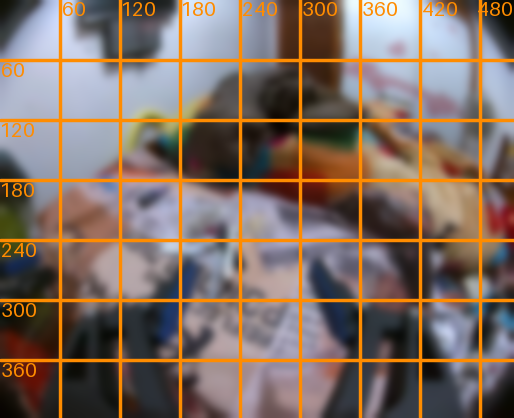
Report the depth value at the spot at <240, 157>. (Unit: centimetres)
39.2

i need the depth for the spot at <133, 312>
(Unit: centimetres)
6.2

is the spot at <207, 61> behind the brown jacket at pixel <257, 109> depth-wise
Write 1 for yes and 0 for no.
1

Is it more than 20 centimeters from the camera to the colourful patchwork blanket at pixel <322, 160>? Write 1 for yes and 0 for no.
1

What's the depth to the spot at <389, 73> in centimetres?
113.6

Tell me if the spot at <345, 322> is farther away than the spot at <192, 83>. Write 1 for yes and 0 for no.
0

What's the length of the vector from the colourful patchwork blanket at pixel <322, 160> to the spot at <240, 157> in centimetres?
18.2

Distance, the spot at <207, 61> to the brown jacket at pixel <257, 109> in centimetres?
152.7

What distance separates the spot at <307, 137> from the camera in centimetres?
43.5

